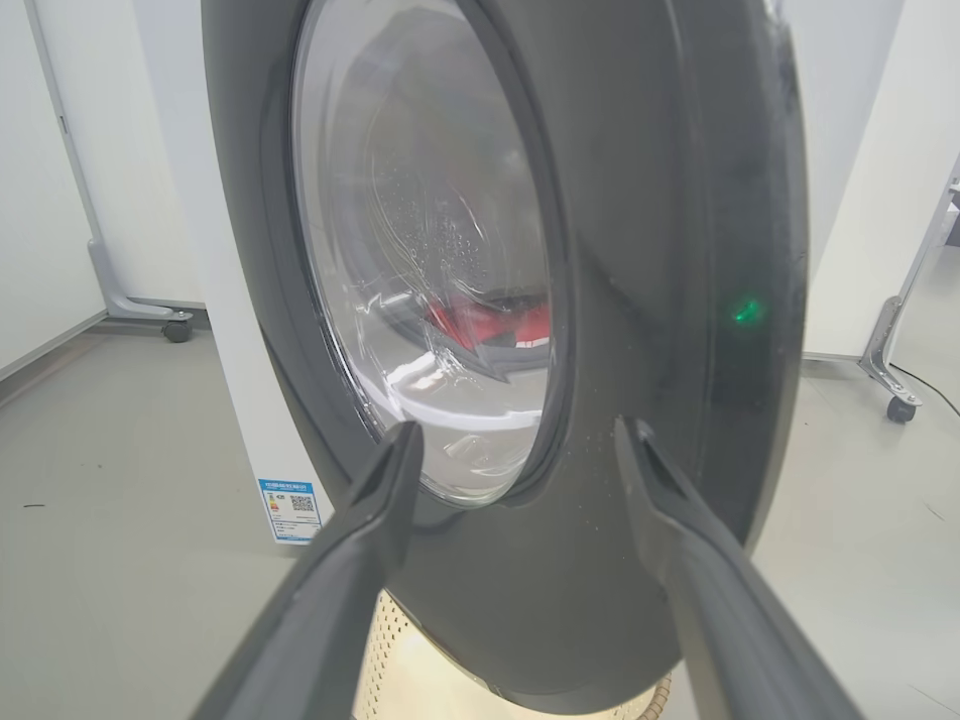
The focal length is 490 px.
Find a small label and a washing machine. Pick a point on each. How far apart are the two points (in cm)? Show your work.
Small label: pixel (288, 496), depth ≈ 56.9 cm
Washing machine: pixel (628, 257), depth ≈ 11.2 cm
Gap across the image ≈ 32.9 cm
Depth gap = 56.9 - 11.2 = 45.7 cm
Distance = sqrt(gap across the image^2 + depth gap^2) = sqrt(32.9^2 + 45.7^2) = 56.3 cm
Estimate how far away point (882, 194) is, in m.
0.941
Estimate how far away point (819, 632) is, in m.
0.580
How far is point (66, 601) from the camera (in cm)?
45.8
